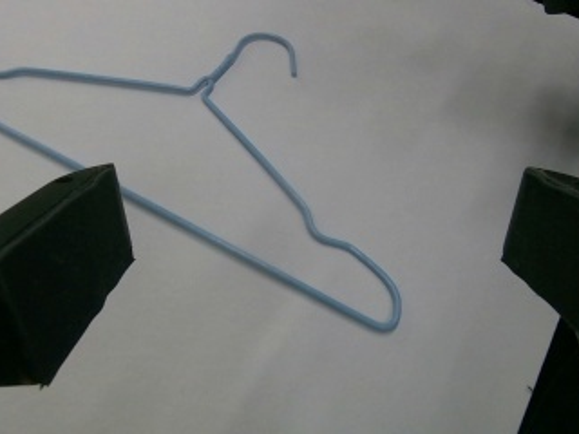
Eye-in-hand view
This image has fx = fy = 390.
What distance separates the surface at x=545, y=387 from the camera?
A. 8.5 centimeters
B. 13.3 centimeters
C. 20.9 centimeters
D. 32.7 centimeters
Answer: C
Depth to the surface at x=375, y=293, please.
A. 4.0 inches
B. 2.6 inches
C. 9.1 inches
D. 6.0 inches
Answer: C
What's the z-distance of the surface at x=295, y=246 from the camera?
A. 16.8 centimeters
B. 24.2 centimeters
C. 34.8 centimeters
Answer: B
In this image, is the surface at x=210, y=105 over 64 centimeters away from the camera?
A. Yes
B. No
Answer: B
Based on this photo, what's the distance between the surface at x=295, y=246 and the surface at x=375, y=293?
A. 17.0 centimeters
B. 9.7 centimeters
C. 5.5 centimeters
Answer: C
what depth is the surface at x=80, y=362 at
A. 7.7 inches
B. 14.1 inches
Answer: A
